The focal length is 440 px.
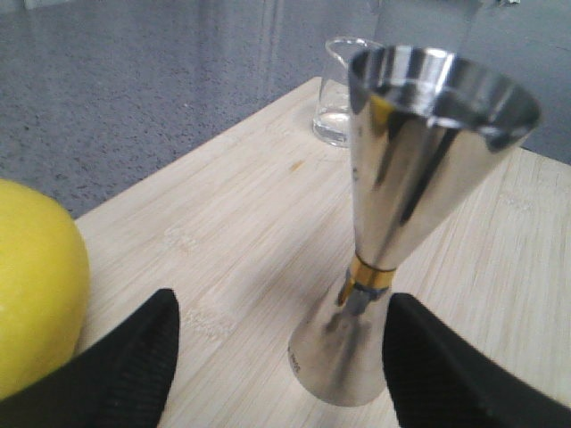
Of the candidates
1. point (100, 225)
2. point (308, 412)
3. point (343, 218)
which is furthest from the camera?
point (343, 218)

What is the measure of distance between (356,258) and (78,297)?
0.289 feet

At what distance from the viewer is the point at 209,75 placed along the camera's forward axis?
416 millimetres

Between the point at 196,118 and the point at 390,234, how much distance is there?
253mm

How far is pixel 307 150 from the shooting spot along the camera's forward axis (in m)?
0.302

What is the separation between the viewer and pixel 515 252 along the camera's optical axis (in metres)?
0.245

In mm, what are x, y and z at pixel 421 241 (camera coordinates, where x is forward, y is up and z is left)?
(131, -13, -40)

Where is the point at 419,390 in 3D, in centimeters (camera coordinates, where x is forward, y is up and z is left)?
(9.2, -4.0, -2.8)

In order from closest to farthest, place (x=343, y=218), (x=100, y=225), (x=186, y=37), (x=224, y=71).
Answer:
(x=100, y=225)
(x=343, y=218)
(x=224, y=71)
(x=186, y=37)

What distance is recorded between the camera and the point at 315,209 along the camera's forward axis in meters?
0.250

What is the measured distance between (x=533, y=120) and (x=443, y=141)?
0.103 feet

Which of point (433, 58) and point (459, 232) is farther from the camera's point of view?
point (459, 232)

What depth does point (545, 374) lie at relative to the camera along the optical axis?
0.184 m

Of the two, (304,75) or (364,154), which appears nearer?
(364,154)

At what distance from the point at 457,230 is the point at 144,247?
0.171m

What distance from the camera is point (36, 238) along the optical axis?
124 millimetres

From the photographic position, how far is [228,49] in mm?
478

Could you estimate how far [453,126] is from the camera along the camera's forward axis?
9.5 cm

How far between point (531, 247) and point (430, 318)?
18.6 cm

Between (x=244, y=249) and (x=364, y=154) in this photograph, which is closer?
(x=364, y=154)

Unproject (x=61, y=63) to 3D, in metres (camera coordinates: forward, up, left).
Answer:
(0.382, 0.114, 0.194)

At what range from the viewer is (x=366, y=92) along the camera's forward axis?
0.106 m

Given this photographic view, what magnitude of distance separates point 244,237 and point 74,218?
3.76 inches
